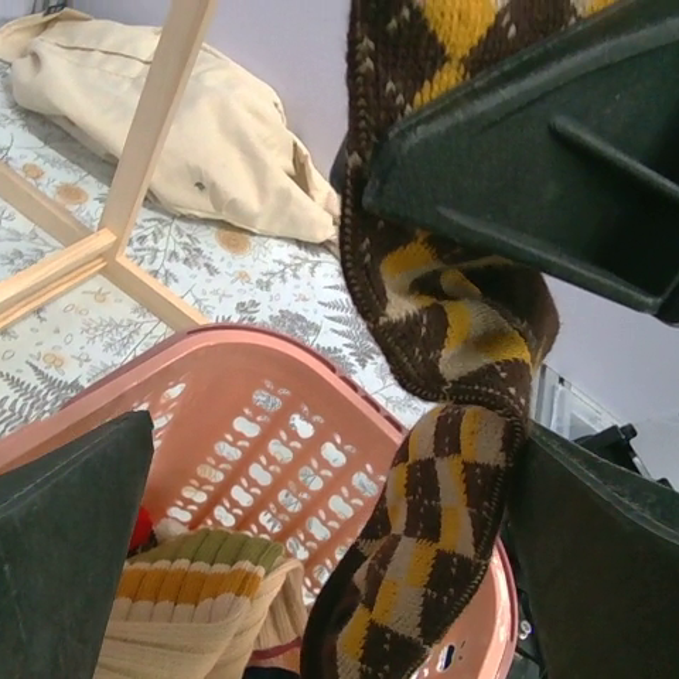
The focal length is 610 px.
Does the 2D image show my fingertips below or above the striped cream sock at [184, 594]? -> above
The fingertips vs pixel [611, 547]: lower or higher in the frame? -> higher
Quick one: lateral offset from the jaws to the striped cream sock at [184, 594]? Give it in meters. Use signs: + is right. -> -0.061
